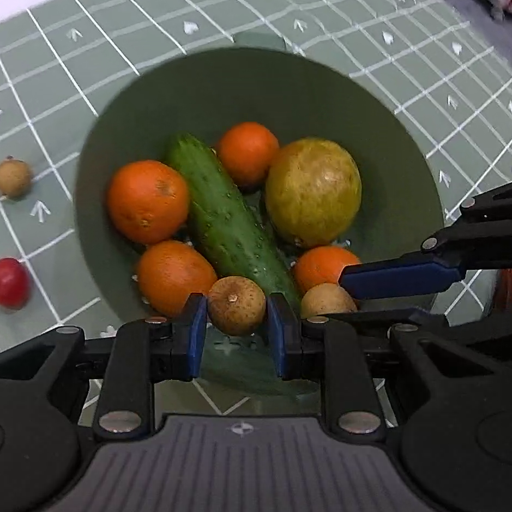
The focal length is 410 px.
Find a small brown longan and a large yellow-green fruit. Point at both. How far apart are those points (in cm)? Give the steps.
Small brown longan: pixel (236, 305), depth ≈ 15.3 cm
Large yellow-green fruit: pixel (313, 191), depth ≈ 22.1 cm
Gap across the image ≈ 6.2 cm
Depth gap = 22.1 - 15.3 = 6.8 cm
Total distance = √(gap across the image² + depth gap²) = √(6.2² + 6.8²) = 9.2 cm
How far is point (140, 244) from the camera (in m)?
0.215
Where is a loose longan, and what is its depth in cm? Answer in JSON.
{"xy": [12, 178], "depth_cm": 23.1}
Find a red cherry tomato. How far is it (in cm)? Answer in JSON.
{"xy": [8, 283], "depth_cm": 20.4}
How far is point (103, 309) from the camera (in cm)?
22.7
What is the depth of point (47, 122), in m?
0.274
